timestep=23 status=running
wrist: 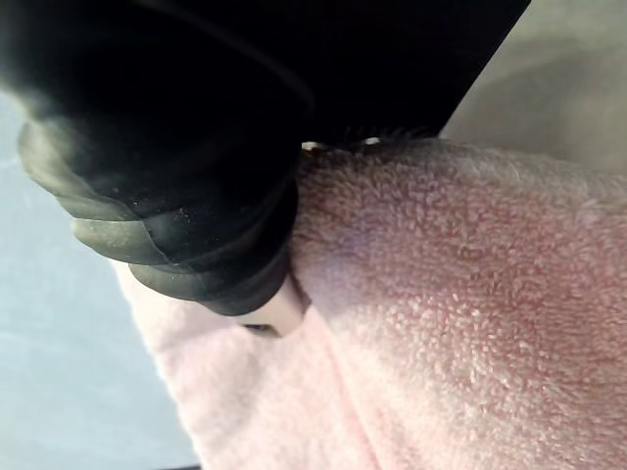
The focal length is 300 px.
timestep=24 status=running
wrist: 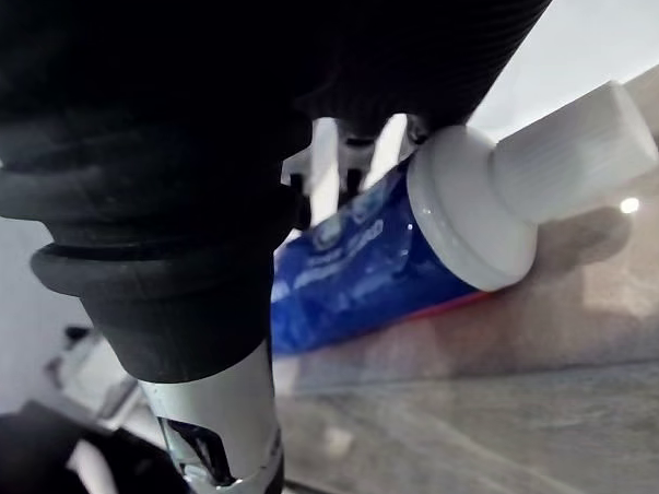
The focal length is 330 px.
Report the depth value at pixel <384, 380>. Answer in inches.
6 inches.
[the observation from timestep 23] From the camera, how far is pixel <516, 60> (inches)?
6 inches.
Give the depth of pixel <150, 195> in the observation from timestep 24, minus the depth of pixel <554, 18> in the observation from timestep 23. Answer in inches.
-4 inches.
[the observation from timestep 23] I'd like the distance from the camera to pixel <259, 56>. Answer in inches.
2 inches.
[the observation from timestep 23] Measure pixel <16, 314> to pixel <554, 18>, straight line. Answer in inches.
17 inches.
